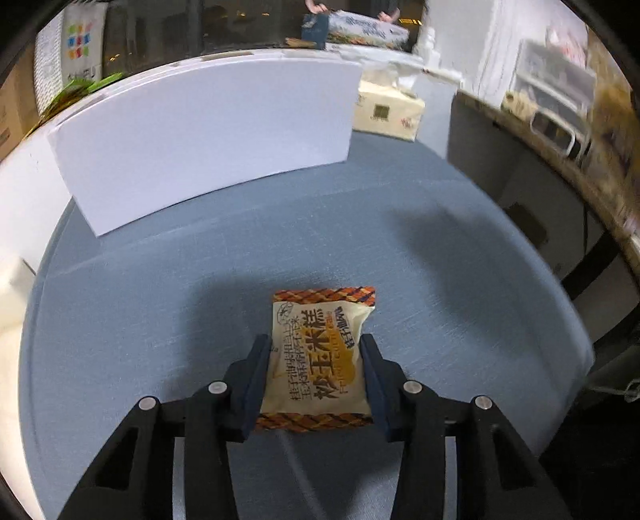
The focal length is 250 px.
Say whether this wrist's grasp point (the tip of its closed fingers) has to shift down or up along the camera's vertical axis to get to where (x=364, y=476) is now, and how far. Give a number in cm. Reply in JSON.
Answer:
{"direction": "down", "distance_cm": 6.4}

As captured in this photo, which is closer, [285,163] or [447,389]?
[447,389]

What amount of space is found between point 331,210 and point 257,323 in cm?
11.5

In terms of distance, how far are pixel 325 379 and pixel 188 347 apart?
0.08m

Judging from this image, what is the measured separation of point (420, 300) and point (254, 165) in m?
0.18

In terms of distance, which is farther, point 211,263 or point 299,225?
point 299,225

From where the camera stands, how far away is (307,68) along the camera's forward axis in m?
0.15

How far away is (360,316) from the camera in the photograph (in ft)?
0.41

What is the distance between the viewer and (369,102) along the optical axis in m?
0.29

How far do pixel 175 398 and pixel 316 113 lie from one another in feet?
0.80

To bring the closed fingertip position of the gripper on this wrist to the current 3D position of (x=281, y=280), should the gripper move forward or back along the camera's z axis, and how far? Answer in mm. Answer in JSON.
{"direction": "forward", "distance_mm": 25}

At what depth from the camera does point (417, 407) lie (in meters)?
0.07

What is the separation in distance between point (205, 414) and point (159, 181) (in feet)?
0.61

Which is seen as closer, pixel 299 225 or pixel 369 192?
pixel 299 225

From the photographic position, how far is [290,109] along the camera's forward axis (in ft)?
0.58

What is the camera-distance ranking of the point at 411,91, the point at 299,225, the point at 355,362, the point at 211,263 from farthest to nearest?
the point at 411,91, the point at 299,225, the point at 211,263, the point at 355,362

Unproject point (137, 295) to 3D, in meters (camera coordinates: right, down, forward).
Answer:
(-0.121, 0.013, 0.136)

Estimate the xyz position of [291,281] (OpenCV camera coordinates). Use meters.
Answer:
(-0.015, 0.003, 0.156)

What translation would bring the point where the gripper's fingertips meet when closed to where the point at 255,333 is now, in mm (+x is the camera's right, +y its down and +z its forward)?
(-33, -3, 2)

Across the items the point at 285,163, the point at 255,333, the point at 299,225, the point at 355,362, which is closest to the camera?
the point at 355,362

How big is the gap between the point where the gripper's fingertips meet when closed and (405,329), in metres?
0.06

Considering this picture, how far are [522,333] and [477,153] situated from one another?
79.2 centimetres

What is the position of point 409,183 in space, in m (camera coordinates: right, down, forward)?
(0.105, -0.106, 0.249)

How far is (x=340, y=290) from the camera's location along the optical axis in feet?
0.45

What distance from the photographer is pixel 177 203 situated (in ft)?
0.64

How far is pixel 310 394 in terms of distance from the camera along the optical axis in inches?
3.90

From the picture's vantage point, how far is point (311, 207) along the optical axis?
7.92 inches
